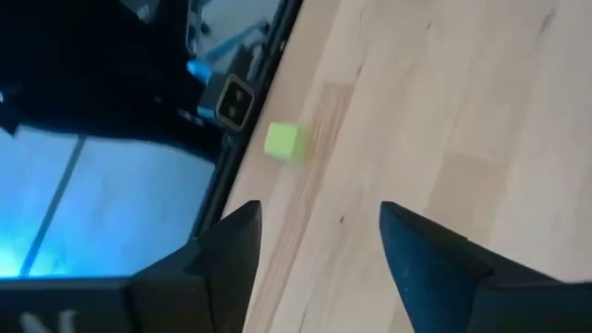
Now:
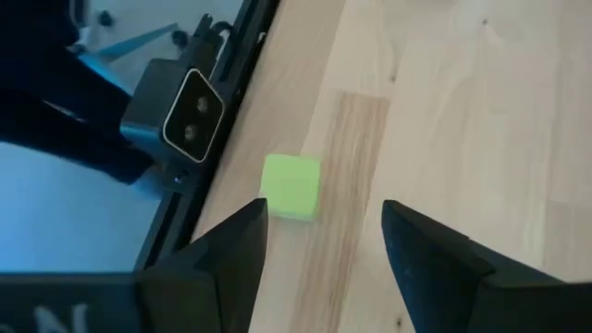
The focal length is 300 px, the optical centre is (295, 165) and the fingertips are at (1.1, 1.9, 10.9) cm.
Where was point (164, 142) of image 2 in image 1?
[218, 117]
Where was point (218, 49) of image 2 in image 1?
[251, 60]
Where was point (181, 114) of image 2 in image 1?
[227, 100]
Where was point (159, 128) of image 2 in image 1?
[216, 109]
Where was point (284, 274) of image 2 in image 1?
[281, 193]
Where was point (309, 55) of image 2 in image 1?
[309, 59]
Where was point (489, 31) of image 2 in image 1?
[431, 32]
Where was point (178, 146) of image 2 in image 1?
[228, 118]
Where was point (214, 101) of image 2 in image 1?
[246, 92]
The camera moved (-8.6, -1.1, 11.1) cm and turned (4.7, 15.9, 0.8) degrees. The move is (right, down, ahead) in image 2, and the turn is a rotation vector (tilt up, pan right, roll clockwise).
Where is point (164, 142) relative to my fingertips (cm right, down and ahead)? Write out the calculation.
In image 1: (218, 117)
Lens distortion: small
Without the rotation = (218, 117) rotated by (-4.7, -15.9, -0.8) degrees = (120, 140)
Shift in x = 120 − 164 = -44 px
Pixels from centre = 120 − 295 = -175 px
Depth = (focal length × move right − pixels from centre × move ahead) / shift = (300 × (-8.6) − (-175) × 11.1) / (-44) = (-2580 − (-1942.5)) / (-44) = -637.5 / (-44) = 14.5 cm
Right of the camera = (x − centre x) × depth / focal length = (164 − 295) × 14.5 / 300 = -6.3 cm
Down from the camera = (y − centre y) × depth / focal length = (142 − 165) × 14.5 / 300 = -1.1 cm
Offset = (right, down, depth) − fingertips = (-6.3, -1.1, 14.5) − (1.1, 1.9, 10.9) = (-7.4, -3.0, 3.6) cm
Between the fingers? no
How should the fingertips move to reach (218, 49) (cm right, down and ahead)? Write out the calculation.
In image 1: (251, 60)
Lens distortion: small
Without the rotation = (251, 60) rotated by (-4.7, -15.9, -0.8) degrees = (161, 81)
Shift in x = 161 − 218 = -57 px
Pixels from centre = 161 − 295 = -134 px
Depth = (focal length × move right − pixels from centre × move ahead) / shift = (300 × (-8.6) − (-134) × 11.1) / (-57) = (-2580 − (-1487.4)) / (-57) = -1092.6 / (-57) = 19.2 cm
Right of the camera = (x − centre x) × depth / focal length = (218 − 295) × 19.2 / 300 = -4.9 cm
Down from the camera = (y − centre y) × depth / focal length = (49 − 165) × 19.2 / 300 = -7.4 cm
Offset = (right, down, depth) − fingertips = (-4.9, -7.4, 19.2) − (1.1, 1.9, 10.9) = (-6.0, -9.3, 8.3) cm
Between the fingers? no
